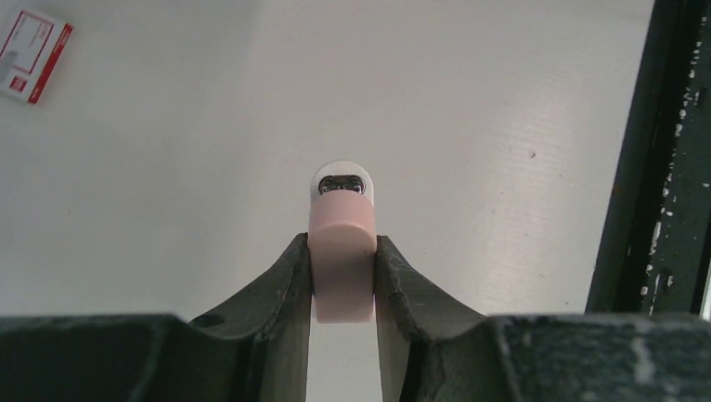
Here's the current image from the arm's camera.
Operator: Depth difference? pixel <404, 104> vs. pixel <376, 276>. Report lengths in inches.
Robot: 7.3 in.
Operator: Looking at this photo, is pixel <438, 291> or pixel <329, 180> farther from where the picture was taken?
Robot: Pixel <329, 180>.
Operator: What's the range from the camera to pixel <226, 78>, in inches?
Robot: 12.4 in.
